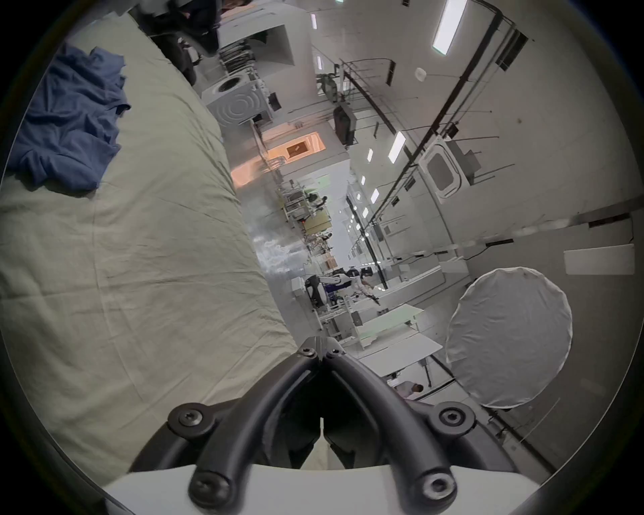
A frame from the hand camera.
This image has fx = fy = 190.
is the camera less than 920 millimeters away from the spot at pixel (197, 171)
Answer:
yep
What depth would a depth sensor at the camera report for the spot at pixel (190, 249)? [mm]
Answer:
432 millimeters
Estimate the camera's range to the spot at pixel (238, 220). [mm]
Answer:
855 millimeters
Compare the depth of the spot at pixel (439, 273) and the spot at pixel (244, 271). Which is farther?
Answer:
the spot at pixel (439, 273)
Tell me how far it is between the spot at pixel (244, 271) and the spot at pixel (190, 249). [mm]
Answer:
335 millimeters
